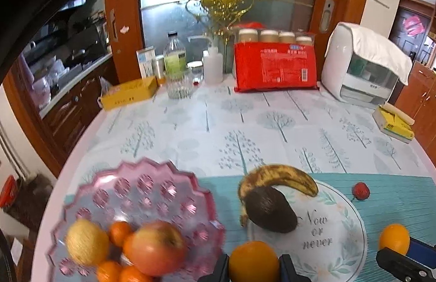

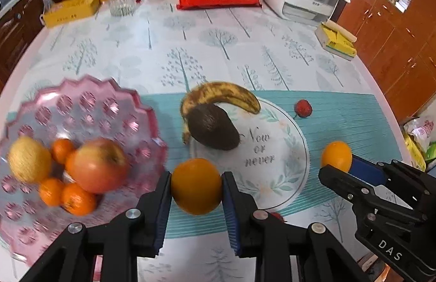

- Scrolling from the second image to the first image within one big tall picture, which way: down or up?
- up
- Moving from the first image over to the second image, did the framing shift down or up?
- down
